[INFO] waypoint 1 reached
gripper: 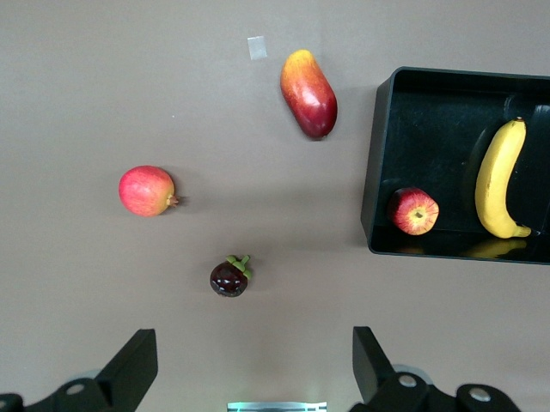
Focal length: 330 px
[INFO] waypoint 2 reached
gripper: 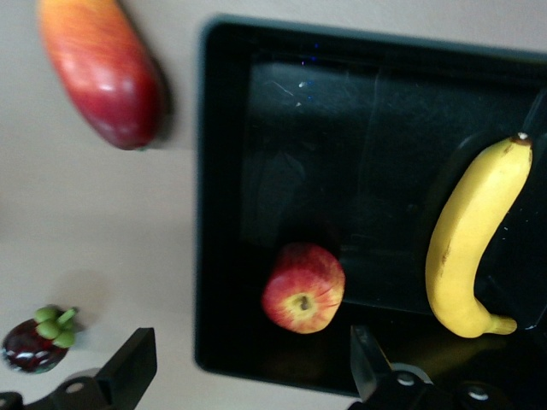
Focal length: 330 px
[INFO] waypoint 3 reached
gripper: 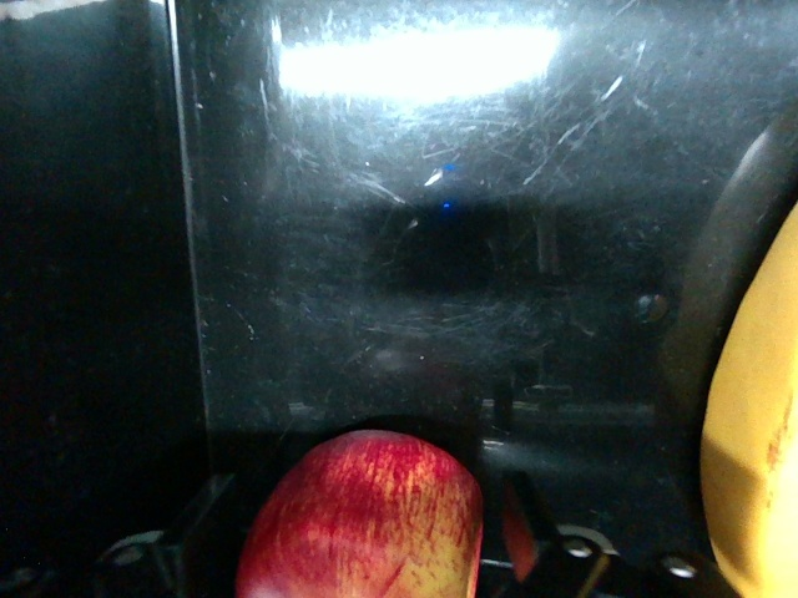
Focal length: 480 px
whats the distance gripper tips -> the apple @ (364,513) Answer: 0.034 meters
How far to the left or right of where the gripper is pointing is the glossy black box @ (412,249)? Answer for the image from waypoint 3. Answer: Right 0.013 meters
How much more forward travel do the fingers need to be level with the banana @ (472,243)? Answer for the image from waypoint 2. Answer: 0.093 meters
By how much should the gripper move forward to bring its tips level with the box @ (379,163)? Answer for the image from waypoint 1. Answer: 0.286 meters
